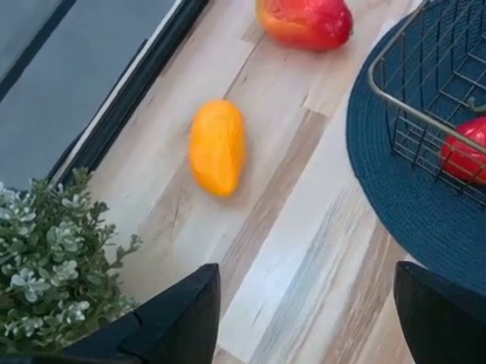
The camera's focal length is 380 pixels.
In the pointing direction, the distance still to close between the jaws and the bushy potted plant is 10.5 cm.
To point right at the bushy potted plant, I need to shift 17.4 cm left and 6.5 cm down.
